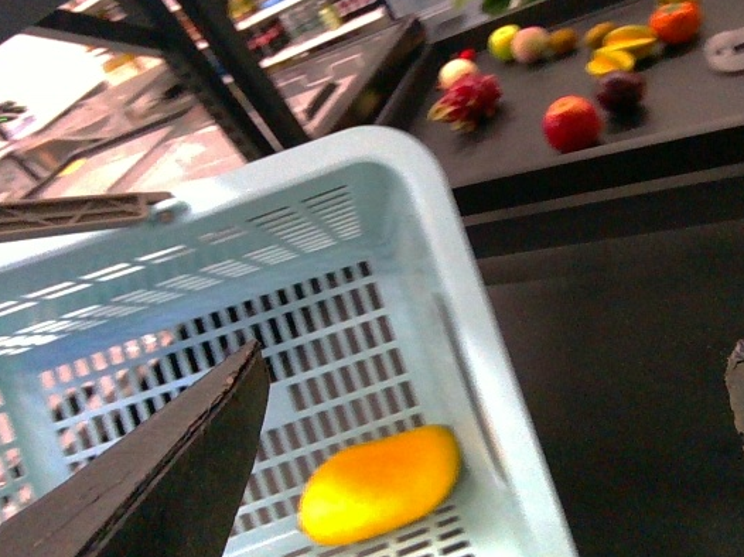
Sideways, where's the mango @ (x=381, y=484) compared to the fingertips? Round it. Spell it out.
left five centimetres

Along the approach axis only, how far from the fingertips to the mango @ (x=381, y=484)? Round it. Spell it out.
seventeen centimetres

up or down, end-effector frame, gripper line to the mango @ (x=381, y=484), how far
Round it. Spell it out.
down twenty-eight centimetres

